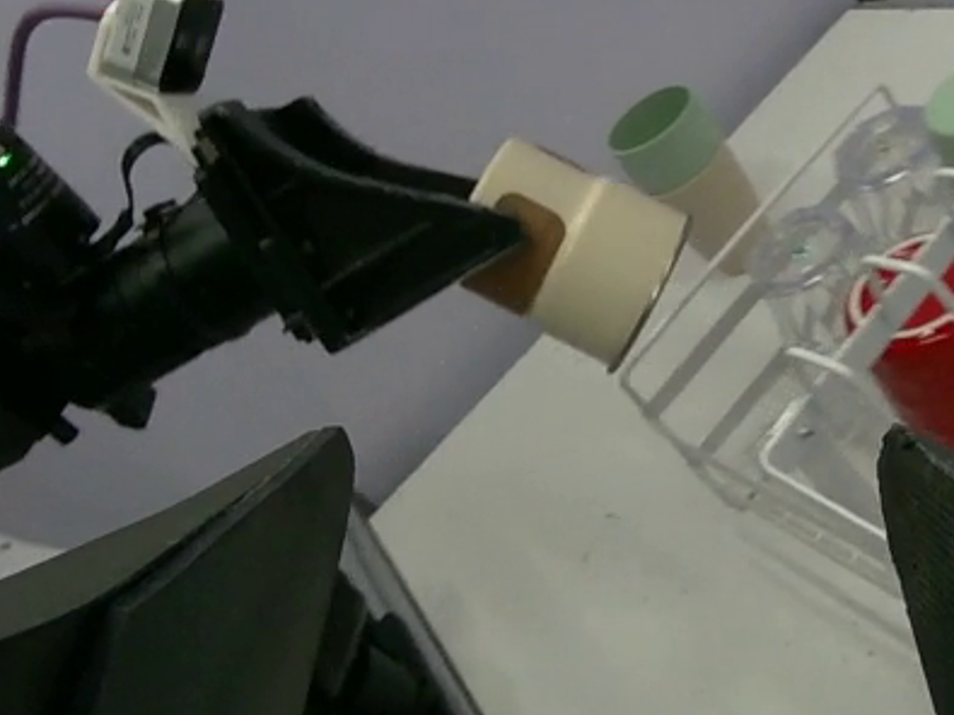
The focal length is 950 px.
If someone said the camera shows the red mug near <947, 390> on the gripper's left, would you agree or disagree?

disagree

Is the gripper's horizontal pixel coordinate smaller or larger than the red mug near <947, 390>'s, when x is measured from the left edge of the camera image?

smaller

